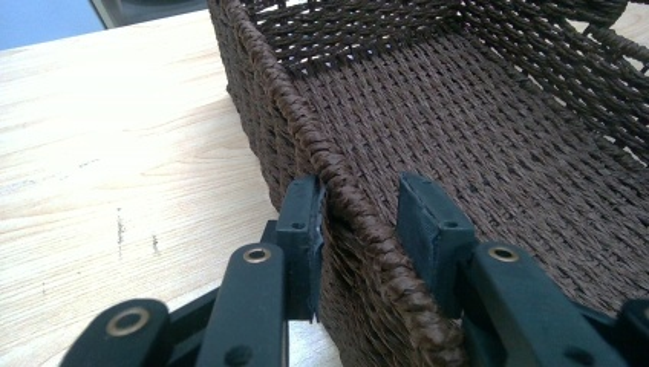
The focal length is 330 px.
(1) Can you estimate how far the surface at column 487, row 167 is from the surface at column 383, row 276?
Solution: It's about 19.6 centimetres.
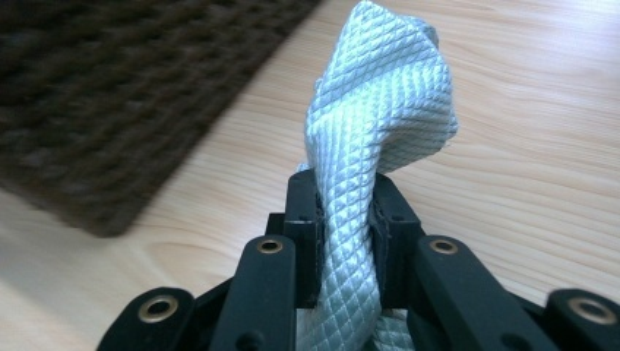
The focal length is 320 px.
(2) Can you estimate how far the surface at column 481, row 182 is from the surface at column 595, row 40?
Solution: It's about 16.7 centimetres.
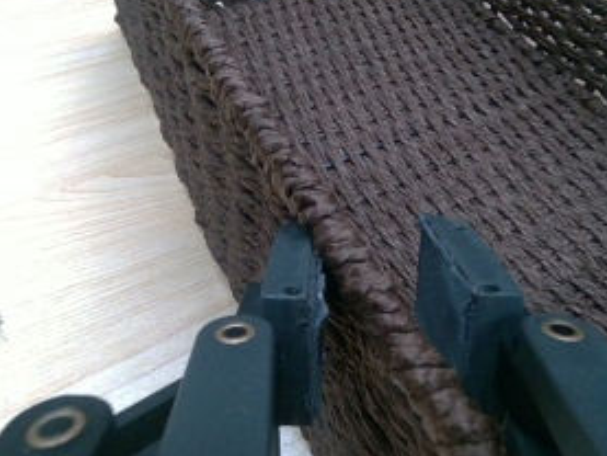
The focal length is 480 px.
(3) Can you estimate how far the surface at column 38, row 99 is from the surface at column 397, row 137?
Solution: It's about 21.6 centimetres.
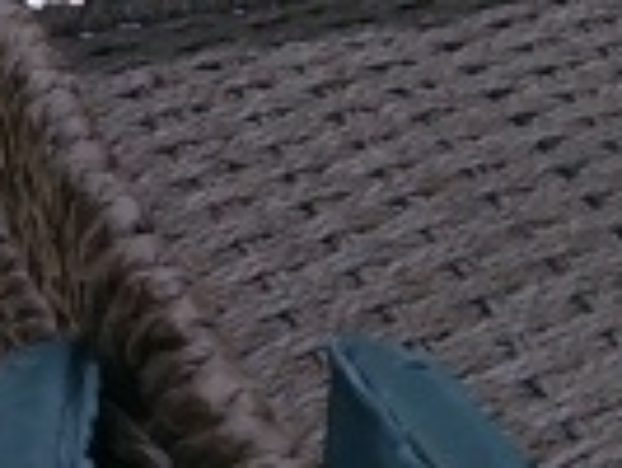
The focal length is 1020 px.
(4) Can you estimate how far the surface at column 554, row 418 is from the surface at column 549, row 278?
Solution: It's about 4.1 centimetres.
